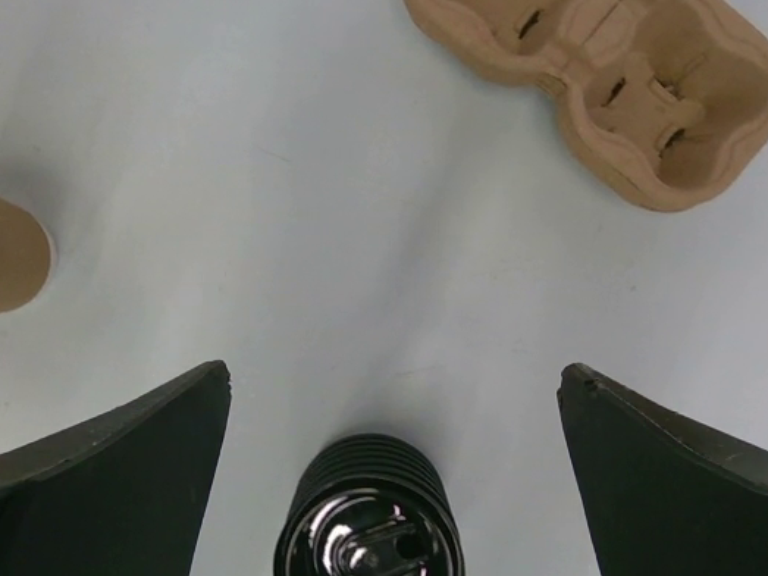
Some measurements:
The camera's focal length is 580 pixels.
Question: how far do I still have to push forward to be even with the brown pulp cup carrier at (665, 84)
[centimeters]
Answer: 23.4 cm

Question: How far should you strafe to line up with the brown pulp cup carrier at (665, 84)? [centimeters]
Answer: 16.0 cm right

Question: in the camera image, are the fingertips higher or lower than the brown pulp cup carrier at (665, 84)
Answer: lower

